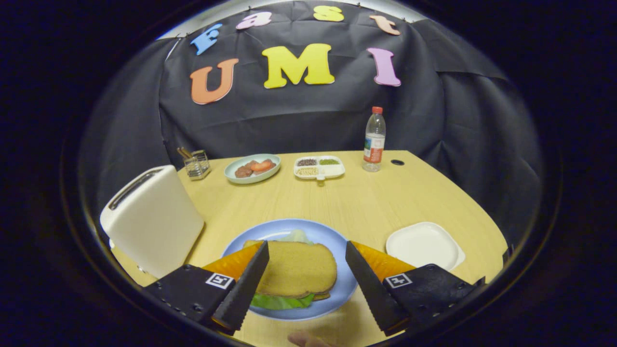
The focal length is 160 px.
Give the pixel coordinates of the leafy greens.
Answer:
(279, 301)

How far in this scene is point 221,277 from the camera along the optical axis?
2.47 inches

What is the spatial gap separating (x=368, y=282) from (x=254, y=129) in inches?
31.51

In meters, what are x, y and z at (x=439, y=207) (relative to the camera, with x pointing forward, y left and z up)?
(0.292, -0.329, -0.092)

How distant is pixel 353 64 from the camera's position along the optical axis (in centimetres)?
57.0

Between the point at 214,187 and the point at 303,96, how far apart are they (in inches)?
23.87

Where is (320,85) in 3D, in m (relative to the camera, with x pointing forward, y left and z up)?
(0.637, -0.038, 0.520)

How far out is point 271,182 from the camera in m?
0.46

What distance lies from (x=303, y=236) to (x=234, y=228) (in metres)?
0.15

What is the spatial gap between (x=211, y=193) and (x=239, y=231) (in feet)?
0.71

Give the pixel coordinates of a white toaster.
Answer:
(151, 219)

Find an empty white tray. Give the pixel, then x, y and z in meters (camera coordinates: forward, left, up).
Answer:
(424, 245), at (0.199, -0.205, -0.144)

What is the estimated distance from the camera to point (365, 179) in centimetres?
45.7

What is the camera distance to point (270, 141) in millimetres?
749

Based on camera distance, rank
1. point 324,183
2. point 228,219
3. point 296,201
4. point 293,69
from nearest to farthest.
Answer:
point 228,219, point 296,201, point 324,183, point 293,69

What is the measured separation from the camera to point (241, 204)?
13.93 inches

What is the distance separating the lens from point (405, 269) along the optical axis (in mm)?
75

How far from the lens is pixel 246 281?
0.241ft

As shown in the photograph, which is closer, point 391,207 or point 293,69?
point 391,207

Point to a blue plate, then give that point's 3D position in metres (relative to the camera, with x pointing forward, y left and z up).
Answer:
(289,230), at (0.263, 0.042, -0.111)

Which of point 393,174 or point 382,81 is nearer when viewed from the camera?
point 393,174

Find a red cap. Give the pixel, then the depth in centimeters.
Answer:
(377, 111), 39.6 centimeters
